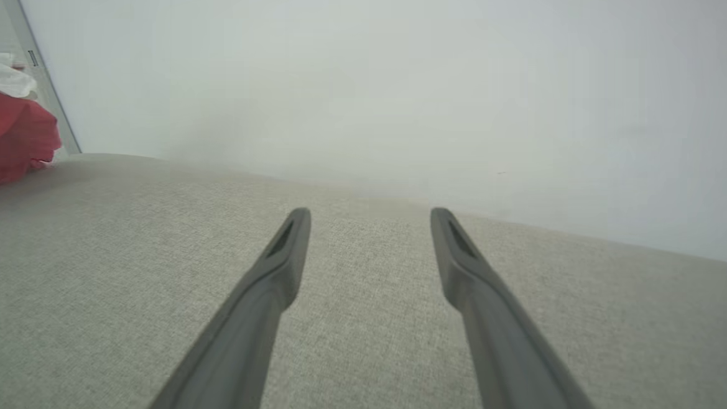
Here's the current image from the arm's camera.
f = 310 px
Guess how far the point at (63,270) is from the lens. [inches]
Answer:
approx. 9 inches
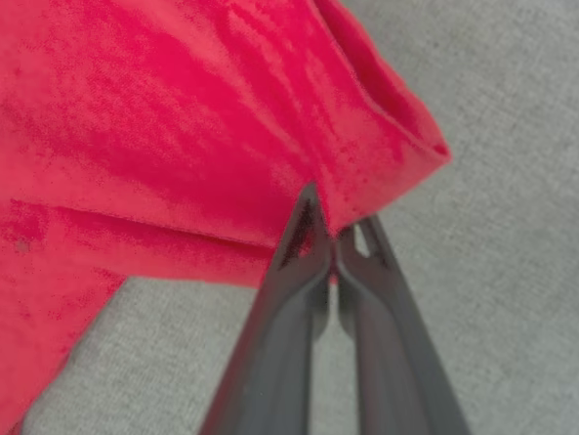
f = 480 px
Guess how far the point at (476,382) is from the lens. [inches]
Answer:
approx. 7 inches
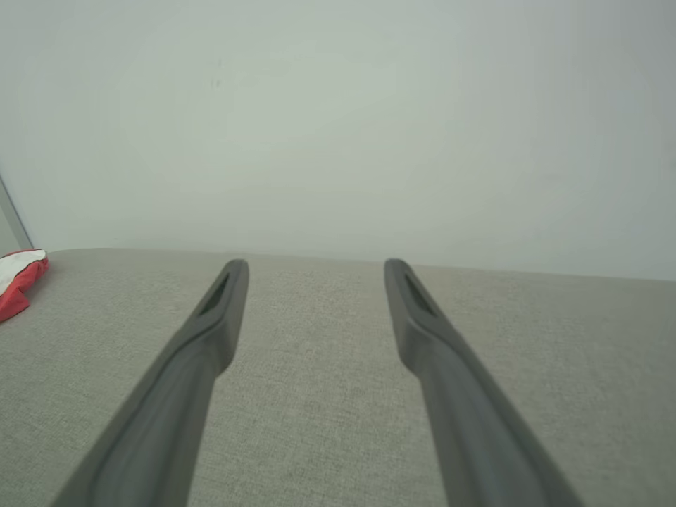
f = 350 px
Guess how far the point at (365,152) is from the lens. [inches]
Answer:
approx. 24 inches
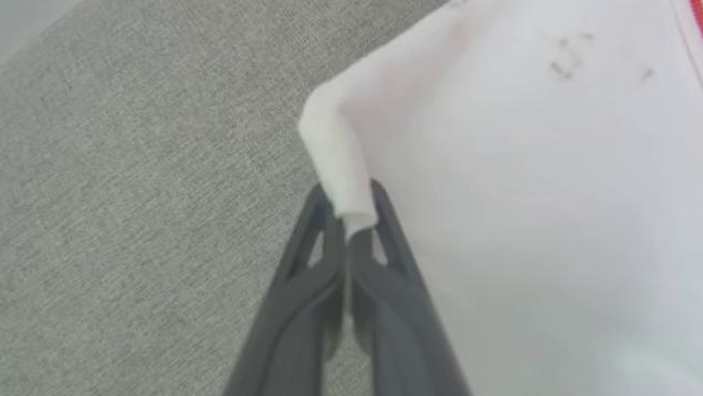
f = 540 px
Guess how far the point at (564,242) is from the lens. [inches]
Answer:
approx. 6 inches
